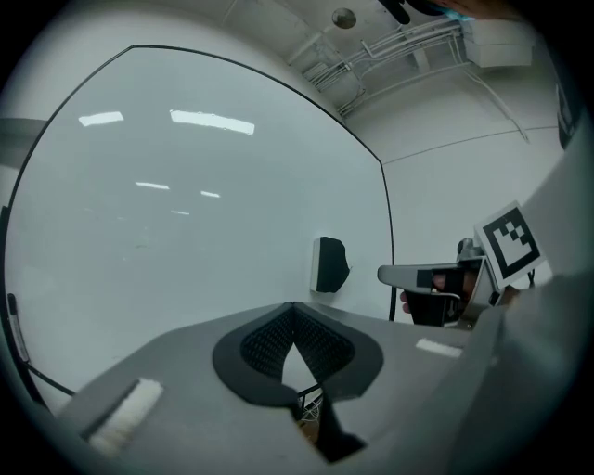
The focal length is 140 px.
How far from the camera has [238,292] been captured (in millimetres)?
198

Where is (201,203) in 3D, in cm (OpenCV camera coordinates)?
(-14.2, -4.9, 18.6)

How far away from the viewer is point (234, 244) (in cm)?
20.6

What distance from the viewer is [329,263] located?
0.266 m

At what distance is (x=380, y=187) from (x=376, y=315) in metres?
0.541

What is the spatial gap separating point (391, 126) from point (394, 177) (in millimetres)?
660

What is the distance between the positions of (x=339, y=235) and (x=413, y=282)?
232 millimetres

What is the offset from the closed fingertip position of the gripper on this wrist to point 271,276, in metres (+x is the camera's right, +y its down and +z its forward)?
(-0.049, 0.015, 0.122)

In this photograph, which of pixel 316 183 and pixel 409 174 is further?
pixel 409 174

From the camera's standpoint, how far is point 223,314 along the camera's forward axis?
0.180m

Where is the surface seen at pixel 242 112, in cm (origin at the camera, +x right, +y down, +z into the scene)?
(-11.8, -27.3, 24.0)

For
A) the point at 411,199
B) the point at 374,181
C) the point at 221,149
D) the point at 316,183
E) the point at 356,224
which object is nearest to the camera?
the point at 221,149

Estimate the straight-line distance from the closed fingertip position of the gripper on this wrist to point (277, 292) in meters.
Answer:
0.137

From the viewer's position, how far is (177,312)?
0.146m

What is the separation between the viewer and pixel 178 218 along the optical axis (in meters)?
0.166

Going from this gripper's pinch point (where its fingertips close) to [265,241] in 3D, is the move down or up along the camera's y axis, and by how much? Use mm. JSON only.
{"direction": "up", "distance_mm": 43}

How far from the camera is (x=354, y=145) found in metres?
0.497

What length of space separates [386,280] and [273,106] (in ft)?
1.488

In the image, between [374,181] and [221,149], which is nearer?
[221,149]

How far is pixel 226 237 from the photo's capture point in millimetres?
202

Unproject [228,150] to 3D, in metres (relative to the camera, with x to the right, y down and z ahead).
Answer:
(-0.122, -0.155, 0.217)

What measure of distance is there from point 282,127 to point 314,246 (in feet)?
0.982

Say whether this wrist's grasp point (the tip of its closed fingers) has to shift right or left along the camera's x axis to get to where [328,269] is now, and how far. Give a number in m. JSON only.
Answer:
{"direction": "right", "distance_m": 0.054}

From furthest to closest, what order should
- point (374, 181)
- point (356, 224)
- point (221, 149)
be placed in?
point (374, 181) → point (356, 224) → point (221, 149)

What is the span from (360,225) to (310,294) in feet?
0.872

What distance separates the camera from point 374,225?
1.531 ft

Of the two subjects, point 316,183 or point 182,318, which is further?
point 316,183
